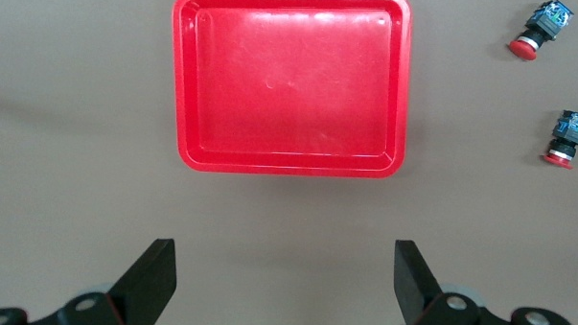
Fingertips to the red tray at x=291, y=80: how far (cm)? Number only.
43.0
